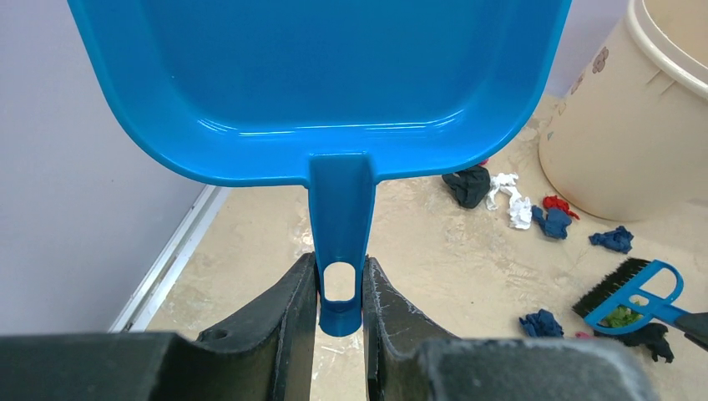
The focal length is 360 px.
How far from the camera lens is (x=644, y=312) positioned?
365 millimetres

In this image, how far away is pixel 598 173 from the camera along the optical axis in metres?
0.46

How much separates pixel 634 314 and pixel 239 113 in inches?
17.92

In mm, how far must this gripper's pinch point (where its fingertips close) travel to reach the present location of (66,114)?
303

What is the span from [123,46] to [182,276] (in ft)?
1.29

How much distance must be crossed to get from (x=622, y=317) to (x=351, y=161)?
43.8 centimetres

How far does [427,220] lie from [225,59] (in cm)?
41.9

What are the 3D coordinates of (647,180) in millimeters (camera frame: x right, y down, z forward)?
(344, -28, 423)

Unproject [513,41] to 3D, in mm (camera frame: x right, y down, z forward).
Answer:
(46, -48, 106)

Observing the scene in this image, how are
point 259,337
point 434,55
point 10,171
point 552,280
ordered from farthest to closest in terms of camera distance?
point 552,280 > point 10,171 > point 434,55 > point 259,337

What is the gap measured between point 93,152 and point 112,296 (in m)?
0.18

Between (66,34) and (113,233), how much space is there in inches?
8.18

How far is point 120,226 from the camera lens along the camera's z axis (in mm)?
402

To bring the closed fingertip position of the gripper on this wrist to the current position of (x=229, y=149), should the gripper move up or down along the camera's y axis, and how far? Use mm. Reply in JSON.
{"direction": "up", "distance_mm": 41}

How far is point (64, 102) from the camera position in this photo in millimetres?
296

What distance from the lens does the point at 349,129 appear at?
123mm

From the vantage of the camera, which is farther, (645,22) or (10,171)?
(645,22)

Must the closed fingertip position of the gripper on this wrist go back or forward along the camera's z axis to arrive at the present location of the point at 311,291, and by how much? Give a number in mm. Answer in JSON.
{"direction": "back", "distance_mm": 47}

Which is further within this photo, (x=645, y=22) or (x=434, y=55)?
(x=645, y=22)

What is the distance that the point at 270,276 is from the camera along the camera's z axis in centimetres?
44.3

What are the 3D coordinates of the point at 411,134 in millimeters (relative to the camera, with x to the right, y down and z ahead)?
(17, -23, 121)

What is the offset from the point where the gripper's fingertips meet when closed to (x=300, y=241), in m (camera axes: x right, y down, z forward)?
(-0.068, 0.024, 0.321)

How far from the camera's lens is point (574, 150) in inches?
18.63

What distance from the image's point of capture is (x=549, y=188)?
544 millimetres

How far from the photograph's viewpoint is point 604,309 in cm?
40.2

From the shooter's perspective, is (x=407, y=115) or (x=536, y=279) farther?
(x=536, y=279)

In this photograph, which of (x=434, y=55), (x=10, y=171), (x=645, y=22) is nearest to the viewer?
(x=434, y=55)
